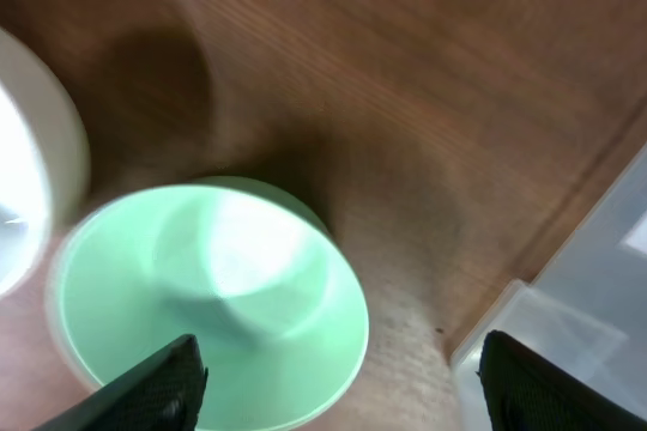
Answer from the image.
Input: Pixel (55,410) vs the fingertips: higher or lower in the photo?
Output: Pixel (55,410) is lower in the photo.
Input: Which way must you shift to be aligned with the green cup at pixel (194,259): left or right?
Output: left
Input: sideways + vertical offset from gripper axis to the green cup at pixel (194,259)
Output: Shift 7cm to the left and 3cm down.
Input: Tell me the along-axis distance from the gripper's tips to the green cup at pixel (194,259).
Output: It's 9cm.
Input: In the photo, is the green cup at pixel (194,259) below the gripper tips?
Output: No.
